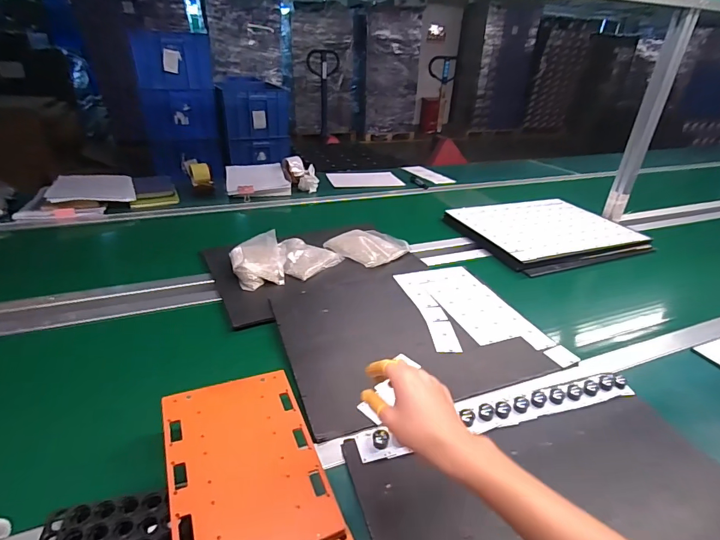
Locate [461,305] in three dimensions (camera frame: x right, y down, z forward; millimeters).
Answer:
(212, 75, 836)

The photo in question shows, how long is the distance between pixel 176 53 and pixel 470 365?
2201 millimetres

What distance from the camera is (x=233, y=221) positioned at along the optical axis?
77.57 inches

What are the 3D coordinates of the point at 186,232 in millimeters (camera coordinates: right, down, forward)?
(-816, -178, 1877)

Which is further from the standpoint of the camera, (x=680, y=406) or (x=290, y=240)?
(x=290, y=240)

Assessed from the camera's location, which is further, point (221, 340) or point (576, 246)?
point (576, 246)

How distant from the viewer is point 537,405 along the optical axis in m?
0.607

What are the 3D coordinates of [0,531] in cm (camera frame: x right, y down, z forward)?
(-32.4, 23.5, 36.0)

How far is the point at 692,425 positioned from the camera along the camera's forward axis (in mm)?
638

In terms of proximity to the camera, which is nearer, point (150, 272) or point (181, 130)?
point (150, 272)

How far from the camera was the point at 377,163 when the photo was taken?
287.5cm

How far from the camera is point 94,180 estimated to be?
128.3 cm

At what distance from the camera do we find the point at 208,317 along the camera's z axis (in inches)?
29.26

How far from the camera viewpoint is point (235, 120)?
7.679 feet

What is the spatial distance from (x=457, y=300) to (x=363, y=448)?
0.412 m

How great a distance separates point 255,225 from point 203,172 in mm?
527

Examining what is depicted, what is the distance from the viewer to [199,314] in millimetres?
742

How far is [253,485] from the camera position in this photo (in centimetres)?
43.6

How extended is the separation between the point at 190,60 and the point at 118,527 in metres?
2.281

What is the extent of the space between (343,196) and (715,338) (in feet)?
3.678

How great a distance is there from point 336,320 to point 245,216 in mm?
1255

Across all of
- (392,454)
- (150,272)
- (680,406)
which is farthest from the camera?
(150,272)

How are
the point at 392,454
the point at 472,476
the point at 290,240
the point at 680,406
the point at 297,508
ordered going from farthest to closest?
the point at 290,240 → the point at 680,406 → the point at 392,454 → the point at 297,508 → the point at 472,476
